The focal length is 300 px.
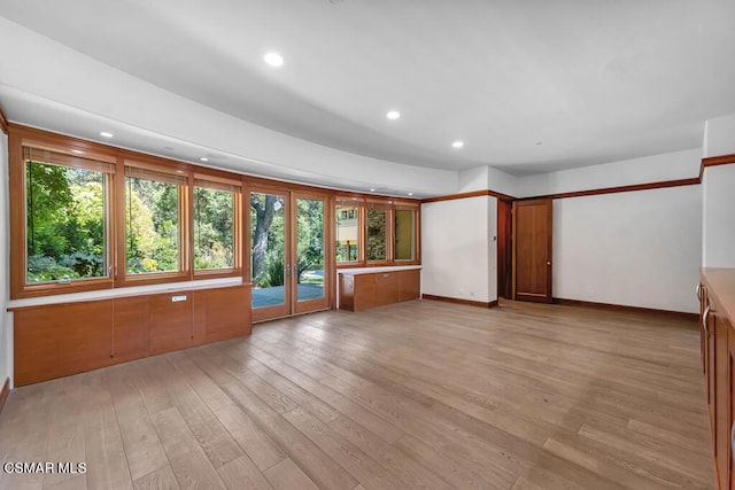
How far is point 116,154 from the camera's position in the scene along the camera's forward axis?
3576 mm

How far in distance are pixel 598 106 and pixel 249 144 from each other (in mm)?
4357

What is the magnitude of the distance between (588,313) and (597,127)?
3558mm

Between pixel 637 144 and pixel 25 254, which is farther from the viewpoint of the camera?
pixel 637 144

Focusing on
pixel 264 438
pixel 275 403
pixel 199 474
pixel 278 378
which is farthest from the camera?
pixel 278 378

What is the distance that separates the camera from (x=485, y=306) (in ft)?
21.0

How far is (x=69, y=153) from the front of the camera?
3246mm

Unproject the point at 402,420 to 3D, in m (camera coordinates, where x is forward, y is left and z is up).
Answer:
(2.36, -0.27, -1.38)

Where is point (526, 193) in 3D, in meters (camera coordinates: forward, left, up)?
(7.37, -3.88, 1.26)

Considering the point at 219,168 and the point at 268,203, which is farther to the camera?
the point at 268,203

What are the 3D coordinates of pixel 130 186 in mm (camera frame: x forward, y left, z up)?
(3758, 2951, 729)

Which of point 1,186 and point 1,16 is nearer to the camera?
point 1,16

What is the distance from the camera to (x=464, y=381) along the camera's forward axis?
303 cm

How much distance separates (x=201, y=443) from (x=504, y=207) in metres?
7.47

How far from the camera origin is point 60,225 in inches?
127

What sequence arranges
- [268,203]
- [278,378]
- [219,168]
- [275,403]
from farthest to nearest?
[268,203] > [219,168] > [278,378] > [275,403]

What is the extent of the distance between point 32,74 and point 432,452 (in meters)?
4.13

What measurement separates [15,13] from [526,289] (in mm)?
8574

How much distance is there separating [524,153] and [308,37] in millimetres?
4533

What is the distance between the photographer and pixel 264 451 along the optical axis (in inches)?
79.9

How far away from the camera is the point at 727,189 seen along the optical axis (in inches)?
147

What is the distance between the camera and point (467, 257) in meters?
6.74

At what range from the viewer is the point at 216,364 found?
3.46 meters
